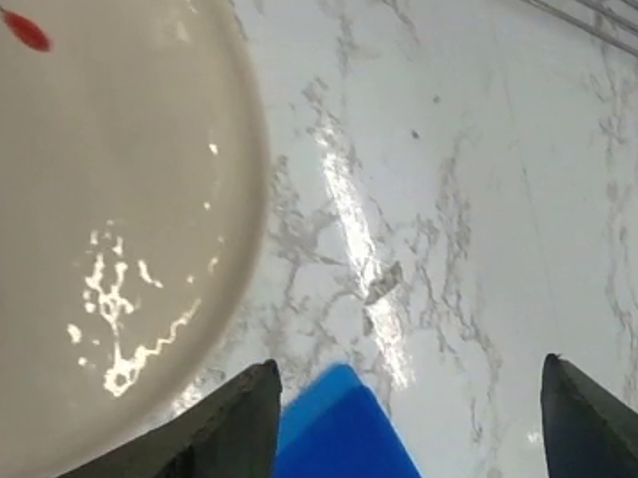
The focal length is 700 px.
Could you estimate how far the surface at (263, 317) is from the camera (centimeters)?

28.4

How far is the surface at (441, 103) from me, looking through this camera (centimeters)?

33.8

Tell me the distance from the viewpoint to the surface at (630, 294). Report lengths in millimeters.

438

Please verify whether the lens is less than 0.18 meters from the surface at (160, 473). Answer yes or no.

Yes.

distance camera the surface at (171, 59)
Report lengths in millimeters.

261

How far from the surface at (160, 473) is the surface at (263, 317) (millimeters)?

196

